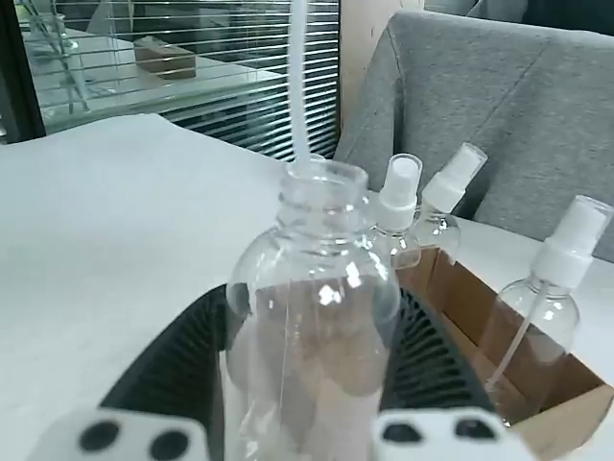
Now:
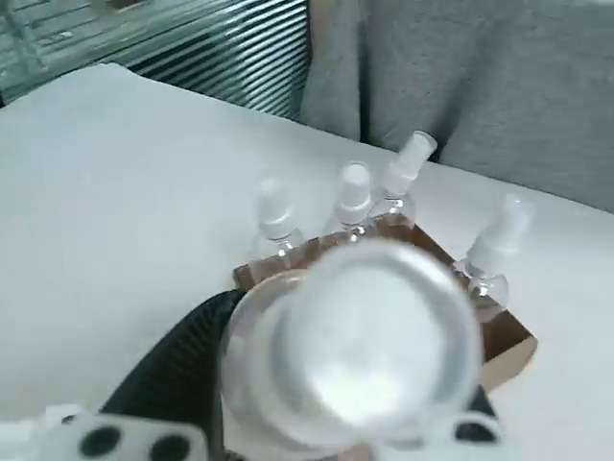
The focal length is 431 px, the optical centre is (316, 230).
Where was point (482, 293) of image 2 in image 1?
[547, 317]
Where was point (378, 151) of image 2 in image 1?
hidden
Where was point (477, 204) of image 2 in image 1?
[518, 258]
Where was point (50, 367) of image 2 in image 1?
[29, 380]
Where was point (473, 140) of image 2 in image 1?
[512, 194]
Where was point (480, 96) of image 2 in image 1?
[520, 147]
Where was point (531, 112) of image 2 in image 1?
[575, 164]
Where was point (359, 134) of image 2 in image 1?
hidden
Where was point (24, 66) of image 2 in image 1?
[71, 109]
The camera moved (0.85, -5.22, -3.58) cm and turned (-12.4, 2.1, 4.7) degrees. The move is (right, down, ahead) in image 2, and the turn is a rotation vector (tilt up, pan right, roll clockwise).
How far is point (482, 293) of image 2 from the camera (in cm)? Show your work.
In image 1: (547, 317)
Lens distortion: small
Corrected for the turn = (547, 317) rotated by (12.4, -2.1, -4.7) degrees = (526, 204)
Parallax in y = 204 − 293 = -89 px
Pixels from centre = 204 − 230 = -26 px
Depth = (focal length × move down − pixels from centre × move ahead) ÷ parallax = (431 × (-5.22) − (-26) × (-3.58)) ÷ (-89) = (-2249.82 − 93.08) ÷ (-89) = -2342.9 ÷ (-89) = 26.3 cm
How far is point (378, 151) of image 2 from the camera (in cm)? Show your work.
In image 1: hidden, so can't triangulate
Depth by eye ≈ 54.1 cm
